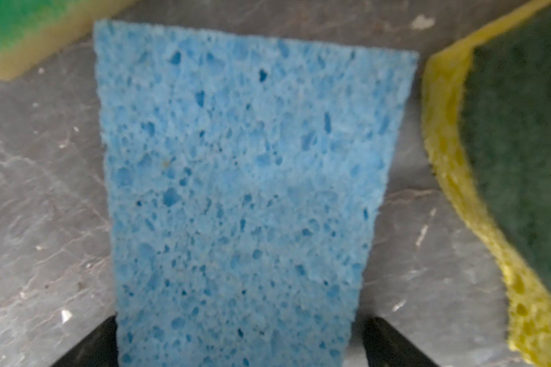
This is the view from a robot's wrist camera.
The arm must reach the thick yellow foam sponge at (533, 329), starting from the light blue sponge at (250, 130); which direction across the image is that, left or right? Right.
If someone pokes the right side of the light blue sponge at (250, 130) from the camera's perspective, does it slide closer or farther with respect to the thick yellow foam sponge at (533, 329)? Farther.
